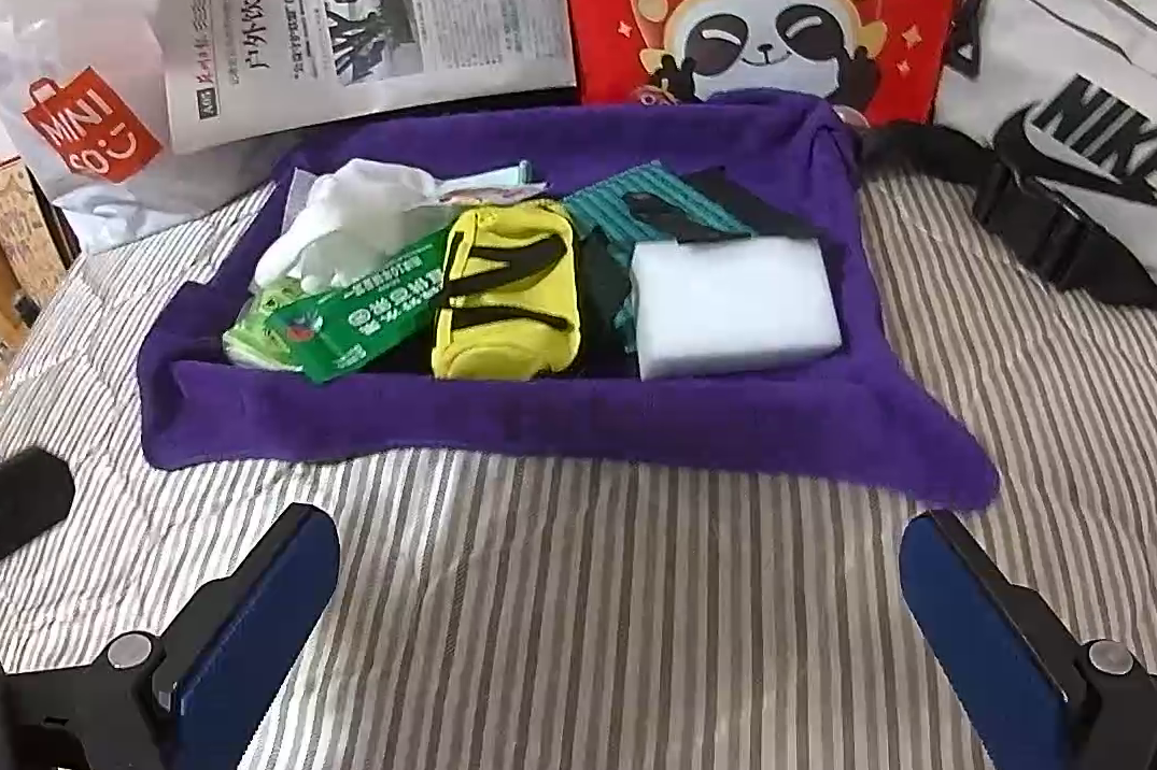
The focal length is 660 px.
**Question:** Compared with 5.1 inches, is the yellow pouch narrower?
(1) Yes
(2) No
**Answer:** (1) Yes

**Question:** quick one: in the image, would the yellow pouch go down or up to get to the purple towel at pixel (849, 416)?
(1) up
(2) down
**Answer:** (2) down

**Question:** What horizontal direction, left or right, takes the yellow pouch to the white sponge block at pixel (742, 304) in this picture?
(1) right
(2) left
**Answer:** (1) right

